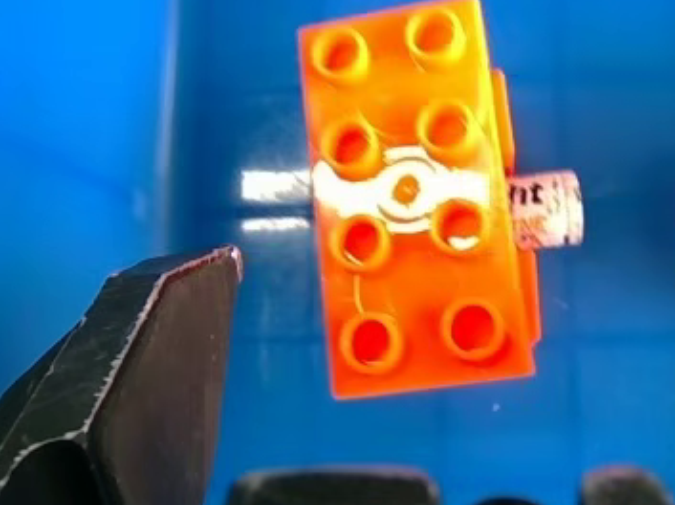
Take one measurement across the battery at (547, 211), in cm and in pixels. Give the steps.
True size ≈ 1.3 cm
Edges: (543, 173), (551, 247)
Size in the image = √((551 - 543)² + (247 - 173)²) = 74 px
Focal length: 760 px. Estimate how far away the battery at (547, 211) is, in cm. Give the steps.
Distance from the camera = focal length · true size / size in the image = 760 · 1.3 / 74 = 13.4 cm
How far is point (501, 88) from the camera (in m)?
0.127
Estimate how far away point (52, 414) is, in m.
0.061
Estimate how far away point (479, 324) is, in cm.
10.5
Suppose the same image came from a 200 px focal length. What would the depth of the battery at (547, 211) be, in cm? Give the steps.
Distance from the camera = focal length · true size / size in the image = 200 · 1.3 / 74 = 3.5 cm
